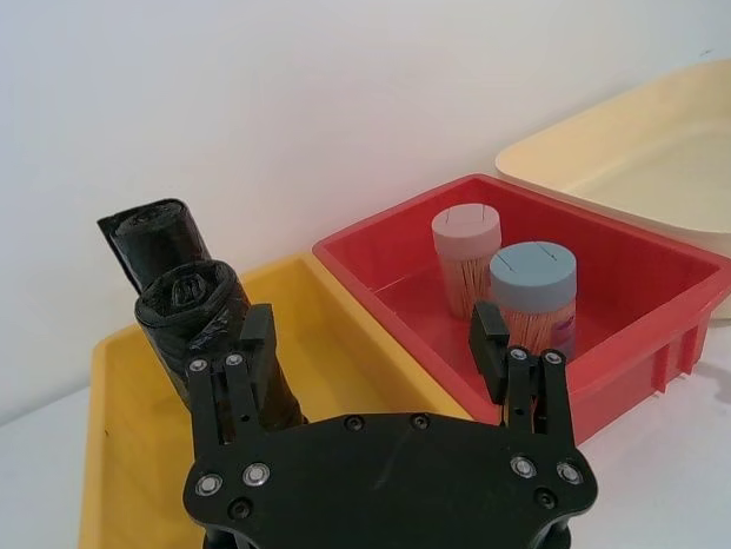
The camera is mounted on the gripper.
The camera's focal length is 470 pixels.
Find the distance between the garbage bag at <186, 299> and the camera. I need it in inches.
7.0 inches
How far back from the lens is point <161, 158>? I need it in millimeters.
392 millimeters
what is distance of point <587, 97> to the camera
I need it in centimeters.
57.4 centimeters
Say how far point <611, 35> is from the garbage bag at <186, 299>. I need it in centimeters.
60.2 centimeters
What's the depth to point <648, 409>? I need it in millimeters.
271 millimeters
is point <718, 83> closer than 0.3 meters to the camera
no
